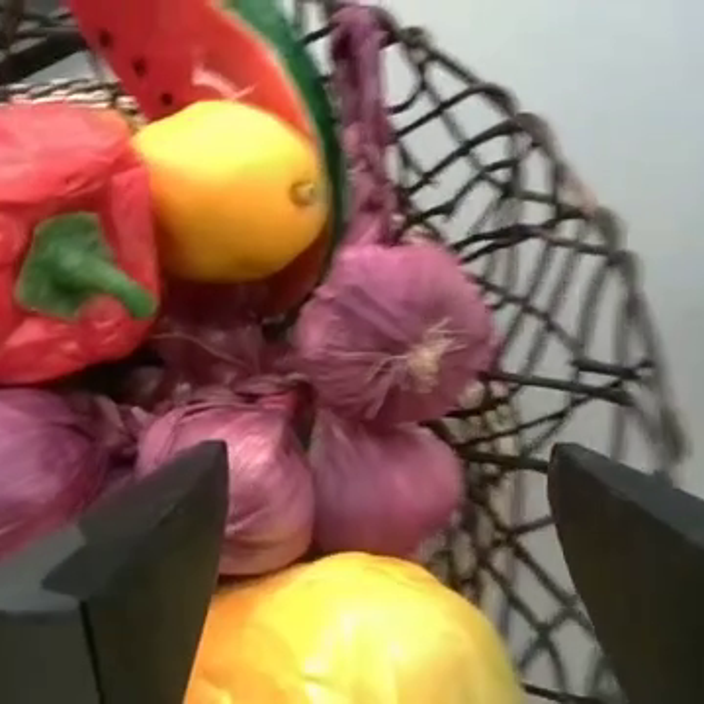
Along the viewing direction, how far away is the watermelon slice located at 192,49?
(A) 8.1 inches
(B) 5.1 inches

A

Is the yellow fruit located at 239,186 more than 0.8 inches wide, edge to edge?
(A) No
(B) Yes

B

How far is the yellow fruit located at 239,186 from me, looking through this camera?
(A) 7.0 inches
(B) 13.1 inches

A

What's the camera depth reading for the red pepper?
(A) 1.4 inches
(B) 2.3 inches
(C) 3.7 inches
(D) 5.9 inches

D

